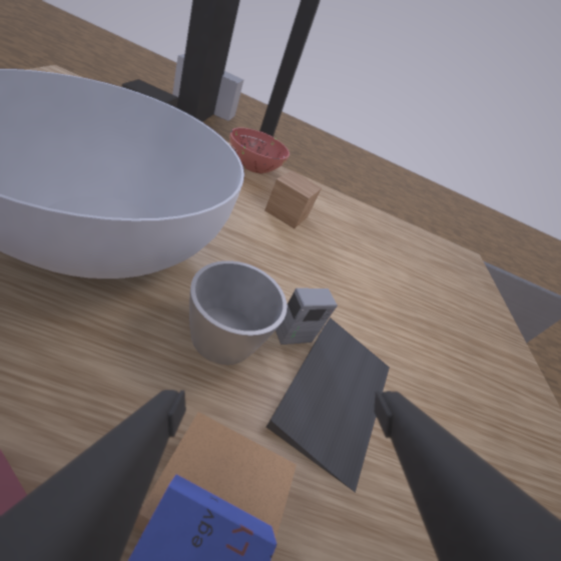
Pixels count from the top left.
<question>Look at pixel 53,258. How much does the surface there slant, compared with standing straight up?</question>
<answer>Roughly 17 degrees</answer>
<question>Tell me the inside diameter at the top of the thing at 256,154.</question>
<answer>Roughly 10 cm</answer>
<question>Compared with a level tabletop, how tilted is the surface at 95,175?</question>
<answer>Roughly 40 degrees</answer>
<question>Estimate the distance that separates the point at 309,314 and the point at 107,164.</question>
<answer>Roughly 29 cm</answer>
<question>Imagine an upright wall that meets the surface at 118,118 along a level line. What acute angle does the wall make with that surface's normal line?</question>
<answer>Roughly 79 degrees</answer>
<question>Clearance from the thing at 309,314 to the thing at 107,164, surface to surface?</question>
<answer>Roughly 8 cm</answer>
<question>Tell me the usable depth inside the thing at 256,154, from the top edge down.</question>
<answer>Roughly 4 cm</answer>
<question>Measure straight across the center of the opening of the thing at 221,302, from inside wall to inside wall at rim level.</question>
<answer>Roughly 7 cm</answer>
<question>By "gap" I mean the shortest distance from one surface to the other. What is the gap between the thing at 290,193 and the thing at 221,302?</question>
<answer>Roughly 19 cm</answer>
